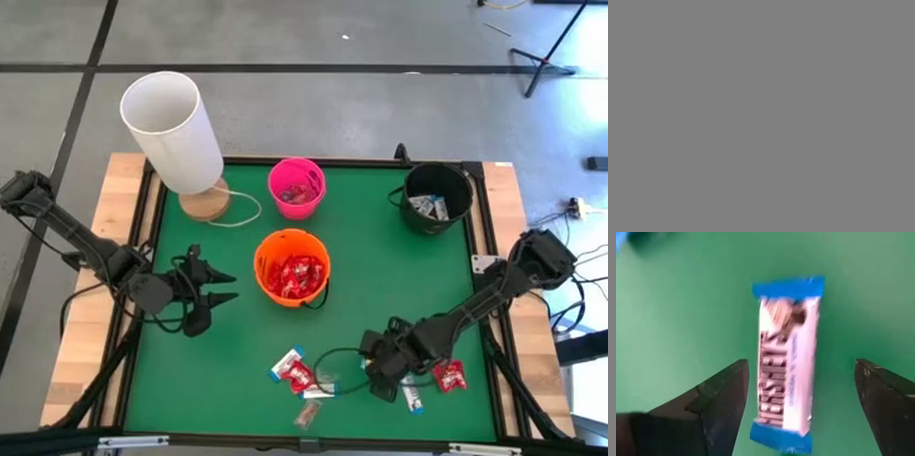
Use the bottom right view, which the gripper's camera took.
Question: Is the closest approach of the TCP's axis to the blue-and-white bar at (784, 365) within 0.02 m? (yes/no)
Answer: Yes

